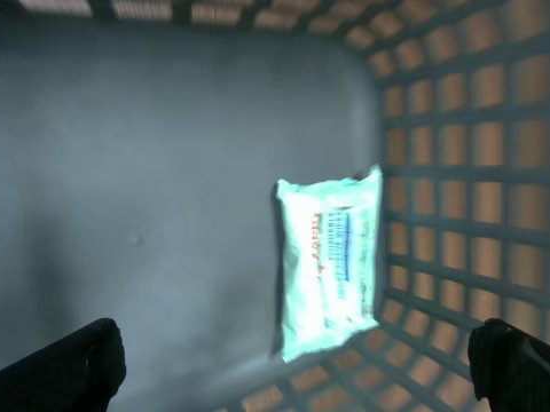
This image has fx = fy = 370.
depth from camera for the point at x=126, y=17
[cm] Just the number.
19.1
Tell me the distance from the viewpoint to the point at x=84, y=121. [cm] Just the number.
19.5
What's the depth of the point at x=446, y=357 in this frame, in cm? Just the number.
23.9
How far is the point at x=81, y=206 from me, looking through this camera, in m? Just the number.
0.200
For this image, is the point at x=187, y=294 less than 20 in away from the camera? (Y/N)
Y
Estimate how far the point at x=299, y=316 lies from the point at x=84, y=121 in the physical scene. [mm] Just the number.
169
